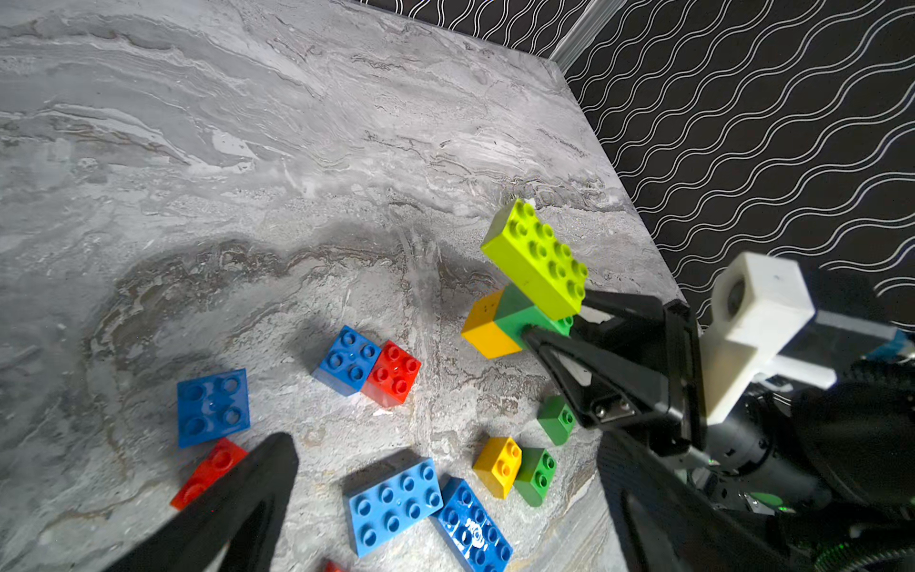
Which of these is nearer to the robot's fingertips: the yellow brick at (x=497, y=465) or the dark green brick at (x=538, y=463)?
yellow brick

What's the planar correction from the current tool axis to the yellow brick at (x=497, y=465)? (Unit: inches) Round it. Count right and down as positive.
(1, 6)

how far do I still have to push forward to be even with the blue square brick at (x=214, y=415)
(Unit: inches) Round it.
2

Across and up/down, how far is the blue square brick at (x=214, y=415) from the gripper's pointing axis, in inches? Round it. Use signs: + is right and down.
(-5, 2)

